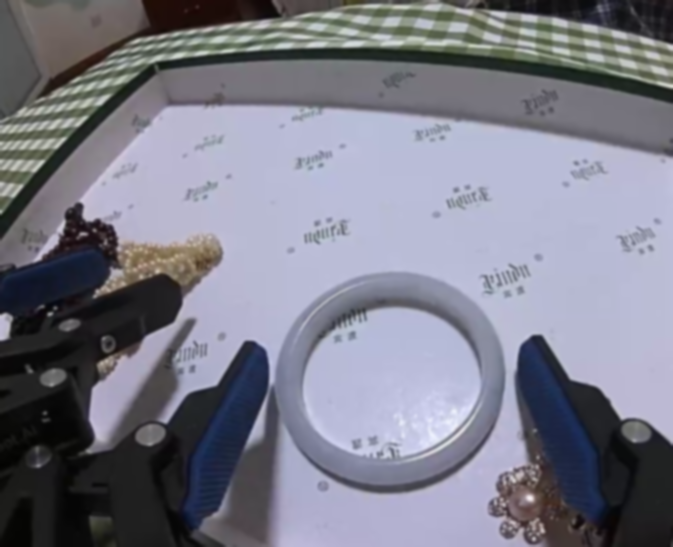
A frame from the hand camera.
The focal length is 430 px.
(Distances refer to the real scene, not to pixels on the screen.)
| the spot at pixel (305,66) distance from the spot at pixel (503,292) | 16.2 cm |
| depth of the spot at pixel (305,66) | 21.6 cm |
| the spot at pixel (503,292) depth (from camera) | 13.8 cm |
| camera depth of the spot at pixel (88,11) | 175.0 cm |
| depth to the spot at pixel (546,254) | 14.3 cm |
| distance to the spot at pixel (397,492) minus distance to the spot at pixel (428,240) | -5.0 cm |
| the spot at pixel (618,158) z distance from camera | 16.3 cm |
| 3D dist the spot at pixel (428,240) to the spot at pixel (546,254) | 4.5 cm |
